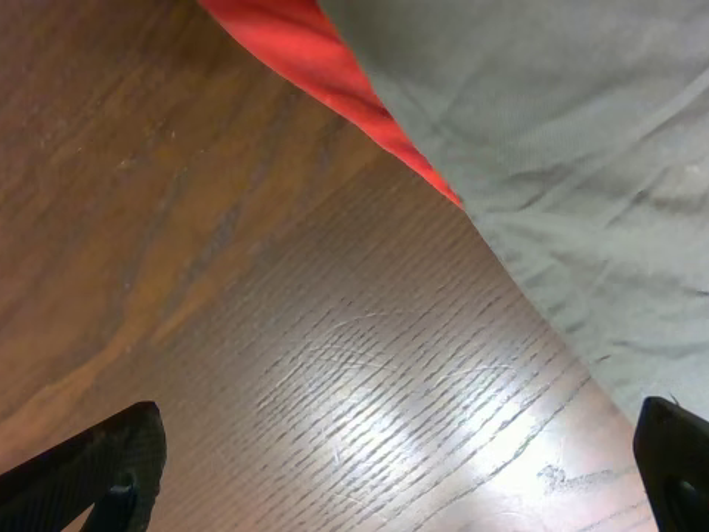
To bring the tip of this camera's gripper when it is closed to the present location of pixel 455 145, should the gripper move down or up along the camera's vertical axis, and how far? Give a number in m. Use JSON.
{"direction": "up", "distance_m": 0.083}

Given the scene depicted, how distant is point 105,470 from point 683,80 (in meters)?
0.221

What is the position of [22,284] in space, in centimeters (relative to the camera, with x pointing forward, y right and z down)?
(22.1, -14.4, 0.8)

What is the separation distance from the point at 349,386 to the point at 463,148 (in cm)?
12.2

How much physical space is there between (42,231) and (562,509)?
28.6cm

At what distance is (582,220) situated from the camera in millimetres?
197

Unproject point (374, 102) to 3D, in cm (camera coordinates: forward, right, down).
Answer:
(19.2, 0.8, -6.6)

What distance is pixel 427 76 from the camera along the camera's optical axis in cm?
18.2

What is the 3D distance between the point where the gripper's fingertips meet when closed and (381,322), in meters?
0.129

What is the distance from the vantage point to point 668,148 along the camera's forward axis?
0.606 feet

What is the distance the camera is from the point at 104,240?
21.5cm

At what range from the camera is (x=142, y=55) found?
0.196m

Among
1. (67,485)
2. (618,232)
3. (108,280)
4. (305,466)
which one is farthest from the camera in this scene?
(305,466)

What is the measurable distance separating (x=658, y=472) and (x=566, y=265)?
13.5cm

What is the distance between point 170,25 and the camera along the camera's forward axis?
0.633ft

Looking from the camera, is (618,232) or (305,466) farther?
(305,466)

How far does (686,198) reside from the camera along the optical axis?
19.1 cm

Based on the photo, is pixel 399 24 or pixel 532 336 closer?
pixel 399 24

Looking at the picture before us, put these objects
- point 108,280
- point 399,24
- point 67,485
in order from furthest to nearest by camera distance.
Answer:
point 108,280 > point 399,24 > point 67,485

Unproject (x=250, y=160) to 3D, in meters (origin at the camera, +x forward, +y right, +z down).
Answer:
(0.206, -0.043, -0.044)

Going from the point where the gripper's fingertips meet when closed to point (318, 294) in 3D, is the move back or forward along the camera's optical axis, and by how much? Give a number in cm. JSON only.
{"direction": "forward", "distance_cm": 12.5}

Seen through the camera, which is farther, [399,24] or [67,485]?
[399,24]

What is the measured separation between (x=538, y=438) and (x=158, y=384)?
0.188 m

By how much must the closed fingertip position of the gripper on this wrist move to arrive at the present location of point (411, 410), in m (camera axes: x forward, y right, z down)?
(0.139, 0.020, 0.036)

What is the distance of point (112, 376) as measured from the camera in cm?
23.1

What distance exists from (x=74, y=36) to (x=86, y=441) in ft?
0.579

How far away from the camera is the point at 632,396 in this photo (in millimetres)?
226
